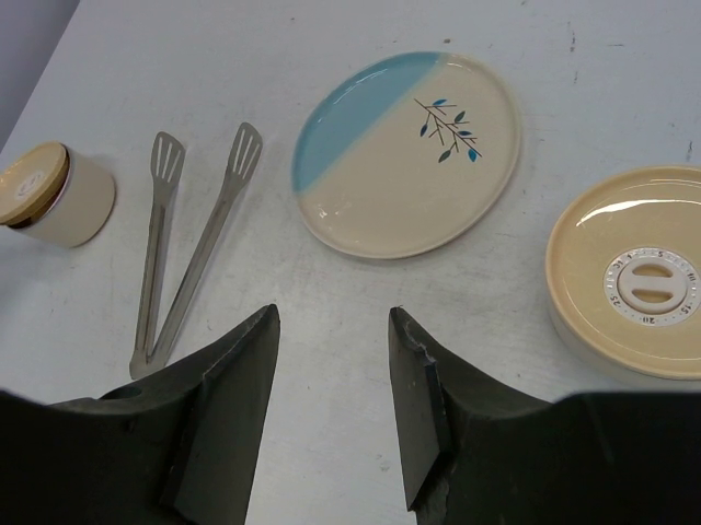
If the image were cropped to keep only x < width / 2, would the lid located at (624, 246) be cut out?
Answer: yes
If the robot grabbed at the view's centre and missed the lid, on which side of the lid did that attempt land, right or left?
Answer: left
